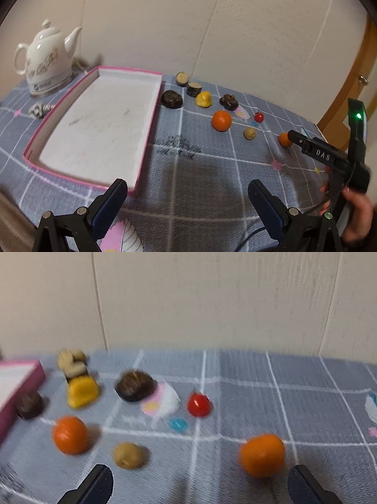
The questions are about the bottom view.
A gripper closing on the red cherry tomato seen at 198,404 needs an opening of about 0.030m.
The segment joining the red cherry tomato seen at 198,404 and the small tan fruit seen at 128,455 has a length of 0.095m.
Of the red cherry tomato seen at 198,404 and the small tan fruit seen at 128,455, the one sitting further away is the red cherry tomato.
